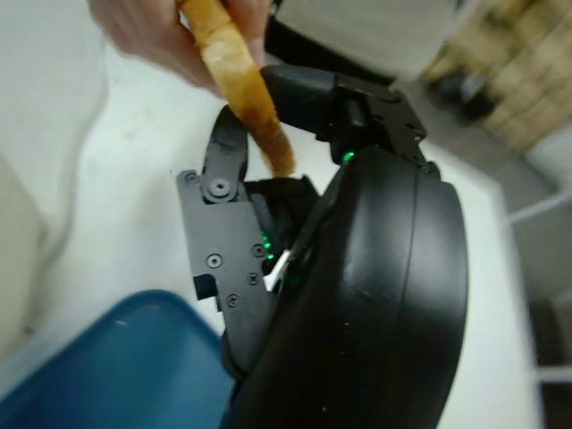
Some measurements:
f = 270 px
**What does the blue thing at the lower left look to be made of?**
It looks like it's made of plastic.

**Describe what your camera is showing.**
A black robotic gripper with small green lights is at a golden-brown piece of bread held by a person's hand, above a white surface with a blue object at the lower left.

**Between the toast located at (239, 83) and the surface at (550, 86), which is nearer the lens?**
The toast located at (239, 83)

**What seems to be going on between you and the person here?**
A piece of bread is being passed between a person's hand and my gripper.

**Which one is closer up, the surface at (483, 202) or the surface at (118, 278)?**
The surface at (118, 278)

